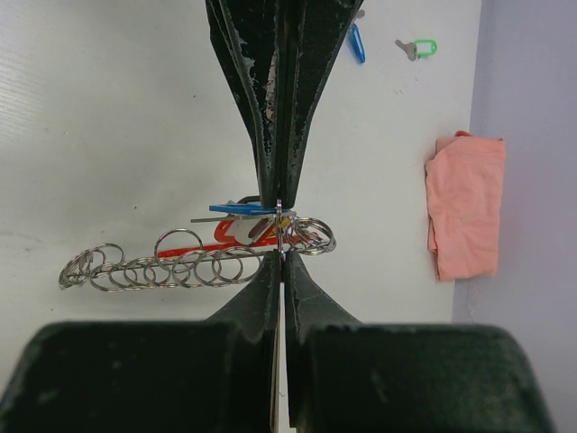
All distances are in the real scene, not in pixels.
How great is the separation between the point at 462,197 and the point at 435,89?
0.599ft

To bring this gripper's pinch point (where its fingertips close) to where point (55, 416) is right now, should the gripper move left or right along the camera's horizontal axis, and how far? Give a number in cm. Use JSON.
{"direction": "left", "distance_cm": 1.8}

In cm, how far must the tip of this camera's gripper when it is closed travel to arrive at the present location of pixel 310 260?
24.5

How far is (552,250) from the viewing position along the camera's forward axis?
55.2 cm

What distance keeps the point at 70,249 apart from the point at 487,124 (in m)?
0.704

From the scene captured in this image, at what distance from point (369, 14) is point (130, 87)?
341 millimetres

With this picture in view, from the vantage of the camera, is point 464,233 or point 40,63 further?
point 464,233

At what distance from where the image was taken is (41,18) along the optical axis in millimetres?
229

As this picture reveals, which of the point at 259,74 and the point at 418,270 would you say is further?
the point at 418,270

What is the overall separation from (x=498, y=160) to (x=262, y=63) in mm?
556

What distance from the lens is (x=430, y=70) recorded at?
22.21 inches

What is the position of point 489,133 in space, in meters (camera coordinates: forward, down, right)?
(0.657, -0.159, 0.378)

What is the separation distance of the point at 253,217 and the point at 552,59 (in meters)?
0.712

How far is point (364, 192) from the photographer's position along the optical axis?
1.489 ft

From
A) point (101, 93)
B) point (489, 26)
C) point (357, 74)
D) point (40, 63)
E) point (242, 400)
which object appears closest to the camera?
point (242, 400)

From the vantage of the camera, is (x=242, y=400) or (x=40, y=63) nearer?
(x=242, y=400)

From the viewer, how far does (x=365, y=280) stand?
1.500ft

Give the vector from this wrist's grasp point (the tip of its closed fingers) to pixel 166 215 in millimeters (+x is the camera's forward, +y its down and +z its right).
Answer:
(134, -19, -97)

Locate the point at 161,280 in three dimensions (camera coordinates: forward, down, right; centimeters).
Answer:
(28.0, 5.0, -10.1)

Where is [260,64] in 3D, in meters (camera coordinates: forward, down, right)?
(0.101, -0.044, -0.008)

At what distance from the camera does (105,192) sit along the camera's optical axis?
25.4cm

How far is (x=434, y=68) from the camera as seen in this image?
57.3 cm

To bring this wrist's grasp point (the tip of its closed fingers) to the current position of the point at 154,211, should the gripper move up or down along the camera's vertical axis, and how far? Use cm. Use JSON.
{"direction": "up", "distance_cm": 2.2}

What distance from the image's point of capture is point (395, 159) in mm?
498

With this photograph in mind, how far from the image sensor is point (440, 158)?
544 millimetres

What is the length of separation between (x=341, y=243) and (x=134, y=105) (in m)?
0.266

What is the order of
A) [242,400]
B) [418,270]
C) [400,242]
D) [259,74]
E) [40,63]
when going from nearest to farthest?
[242,400] < [259,74] < [40,63] < [400,242] < [418,270]
